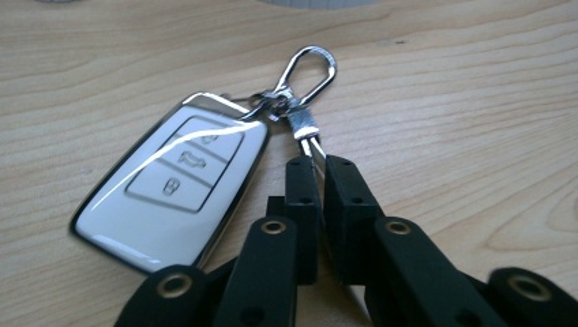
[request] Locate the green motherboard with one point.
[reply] This photo doesn't show any green motherboard.
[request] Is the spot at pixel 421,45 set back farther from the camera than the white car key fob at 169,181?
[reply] Yes.
